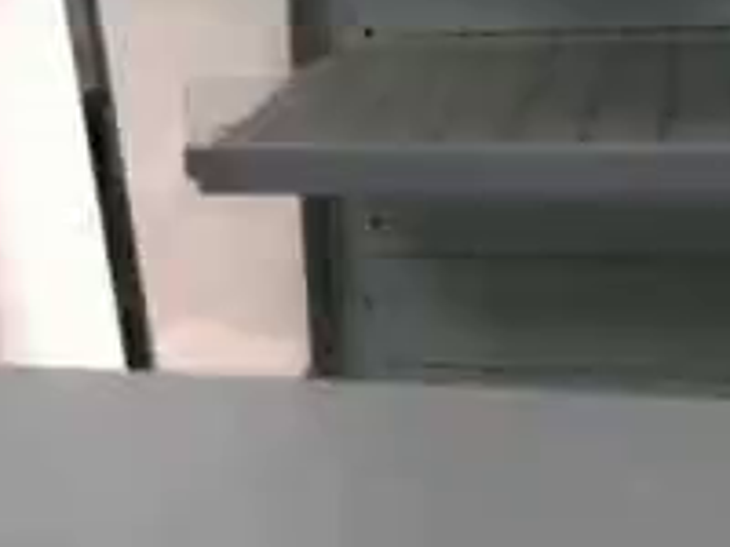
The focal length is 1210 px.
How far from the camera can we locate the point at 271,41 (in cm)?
155.6

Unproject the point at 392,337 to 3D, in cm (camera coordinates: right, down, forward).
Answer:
(3.1, 7.3, 134.1)

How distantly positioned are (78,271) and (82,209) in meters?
0.096

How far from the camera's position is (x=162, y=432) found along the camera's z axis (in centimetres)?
37.4

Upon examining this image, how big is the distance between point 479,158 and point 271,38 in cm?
71.7

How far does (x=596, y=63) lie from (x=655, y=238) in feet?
0.686

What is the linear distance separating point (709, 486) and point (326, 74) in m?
0.873

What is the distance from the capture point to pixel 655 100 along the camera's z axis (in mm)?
976

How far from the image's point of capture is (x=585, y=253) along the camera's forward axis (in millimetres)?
1247

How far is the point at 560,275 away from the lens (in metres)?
1.263

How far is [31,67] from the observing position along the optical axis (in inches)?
66.69

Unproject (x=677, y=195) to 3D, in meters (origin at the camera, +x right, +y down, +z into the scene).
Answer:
(0.221, -0.054, 0.866)

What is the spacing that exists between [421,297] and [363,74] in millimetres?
280

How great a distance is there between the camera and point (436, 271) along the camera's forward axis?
130.1 centimetres

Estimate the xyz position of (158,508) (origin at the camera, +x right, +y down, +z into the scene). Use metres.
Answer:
(-0.057, 0.065, 0.330)

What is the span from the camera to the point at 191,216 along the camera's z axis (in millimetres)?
1631

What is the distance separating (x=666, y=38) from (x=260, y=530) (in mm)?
950

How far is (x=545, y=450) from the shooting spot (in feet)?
1.133
